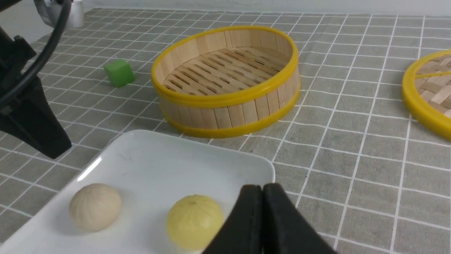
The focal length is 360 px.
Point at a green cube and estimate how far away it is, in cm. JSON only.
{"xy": [119, 72], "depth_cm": 63.1}
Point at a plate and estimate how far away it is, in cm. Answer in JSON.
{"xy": [164, 155], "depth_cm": 47.0}
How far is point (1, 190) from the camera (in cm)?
47.1
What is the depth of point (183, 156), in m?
0.461
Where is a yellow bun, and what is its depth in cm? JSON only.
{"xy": [194, 220], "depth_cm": 33.6}
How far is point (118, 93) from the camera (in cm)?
63.1
